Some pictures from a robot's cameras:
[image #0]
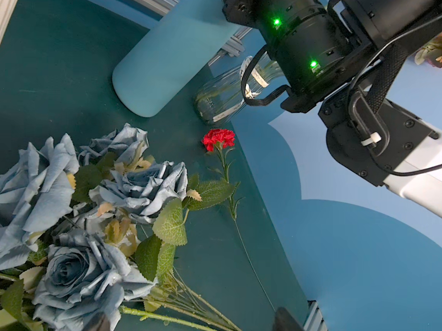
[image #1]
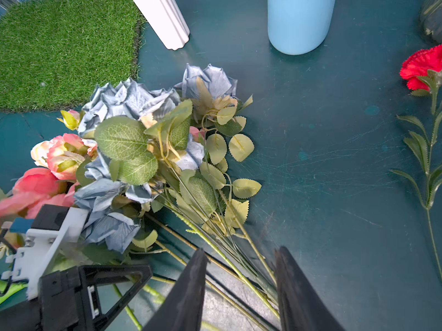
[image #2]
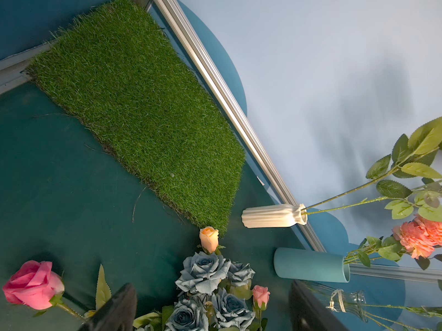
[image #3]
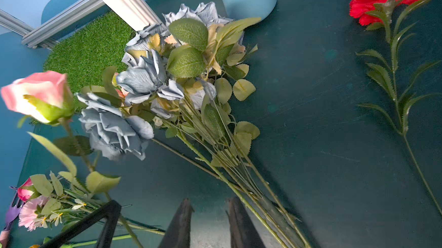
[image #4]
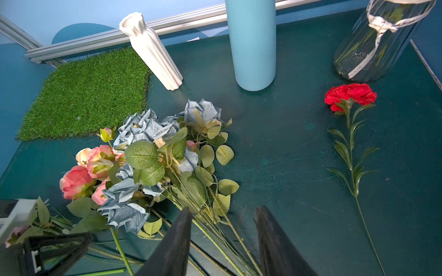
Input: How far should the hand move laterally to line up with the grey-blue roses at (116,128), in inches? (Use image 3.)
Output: For the grey-blue roses at (116,128): 4.0 in left.
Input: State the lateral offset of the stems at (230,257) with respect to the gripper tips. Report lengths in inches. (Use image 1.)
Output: Close to 0.4 in left.
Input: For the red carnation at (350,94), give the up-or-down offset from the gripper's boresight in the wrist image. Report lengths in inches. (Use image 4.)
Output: 0.6 in up.
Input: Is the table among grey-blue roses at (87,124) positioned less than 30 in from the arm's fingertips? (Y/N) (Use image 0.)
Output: Y
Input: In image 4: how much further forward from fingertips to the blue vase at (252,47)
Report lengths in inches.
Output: That'd be 9.9 in.
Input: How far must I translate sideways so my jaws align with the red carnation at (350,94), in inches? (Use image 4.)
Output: 9.3 in right, roughly.
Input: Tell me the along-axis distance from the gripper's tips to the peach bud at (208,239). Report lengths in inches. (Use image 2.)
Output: Estimated 9.8 in.
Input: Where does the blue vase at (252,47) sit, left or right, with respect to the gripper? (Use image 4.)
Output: The answer is right.
